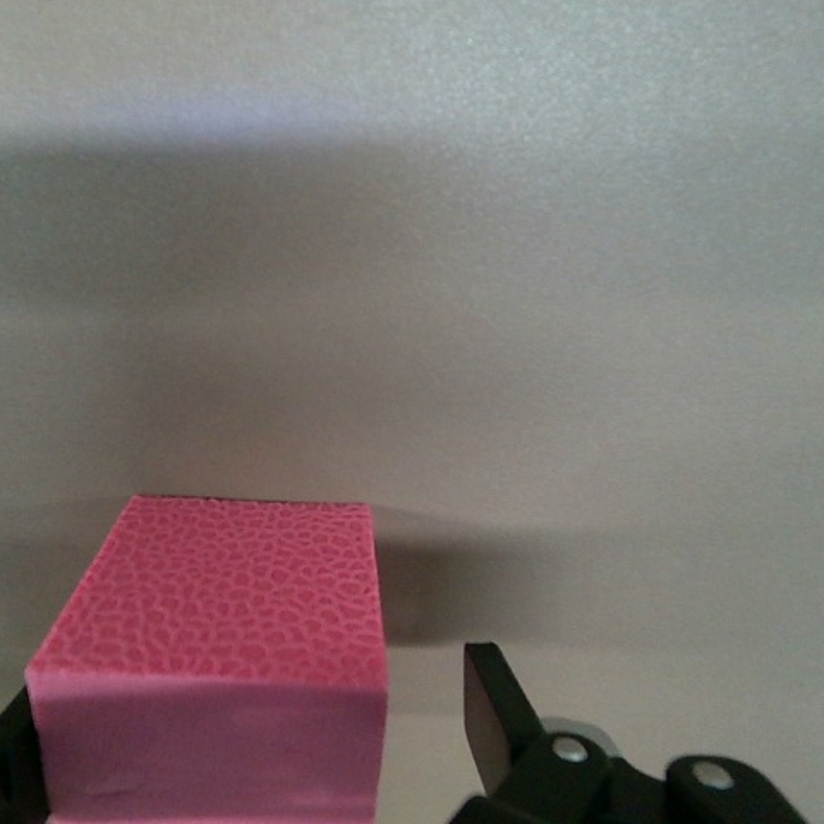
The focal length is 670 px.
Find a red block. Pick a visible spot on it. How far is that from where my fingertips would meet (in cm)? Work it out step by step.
Where the fingertips would meet: pixel (279, 656), depth ~ 16.4 cm
Red block: pixel (213, 661), depth ~ 11.5 cm
Ahead = object depth - fingertip depth = 11.5 - 16.4 = -4.9 cm
Right of the fingertips ~ -0.8 cm
Down from the fingertips ~ -1.7 cm
Distance = sqrt(ahead**2 + right**2 + down**2) = sqrt((-4.9)**2 + (-0.8)**2 + (-1.7)**2) = 5.2 cm
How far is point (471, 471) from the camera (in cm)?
15.8
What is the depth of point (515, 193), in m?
0.133
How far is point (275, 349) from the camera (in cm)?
14.8
